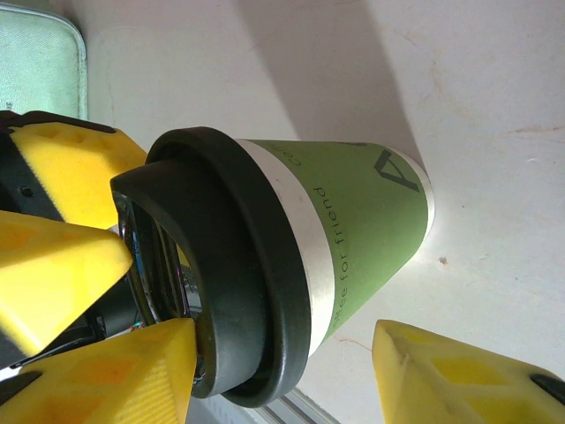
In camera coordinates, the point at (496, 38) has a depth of 5.2 inches.
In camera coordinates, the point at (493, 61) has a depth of 5.3 inches.
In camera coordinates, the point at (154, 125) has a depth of 13.9 inches.
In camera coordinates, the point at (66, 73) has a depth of 17.1 inches.
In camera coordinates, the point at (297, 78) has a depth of 8.1 inches.
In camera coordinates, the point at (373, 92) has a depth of 6.8 inches.
